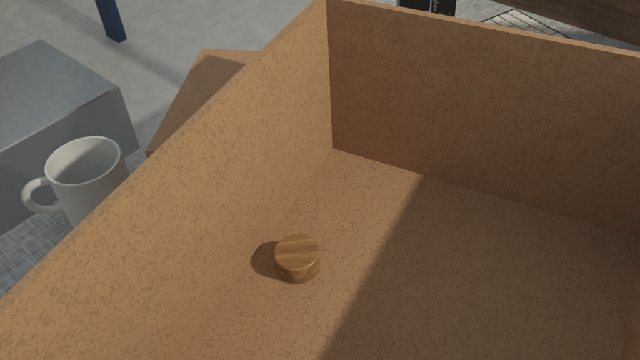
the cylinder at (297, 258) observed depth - 62.2 centimetres.
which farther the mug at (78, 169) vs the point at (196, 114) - The mug at (78, 169).
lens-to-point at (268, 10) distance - 253.4 centimetres.
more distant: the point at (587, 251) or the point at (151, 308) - The point at (587, 251).
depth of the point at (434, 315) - 59.5 centimetres.
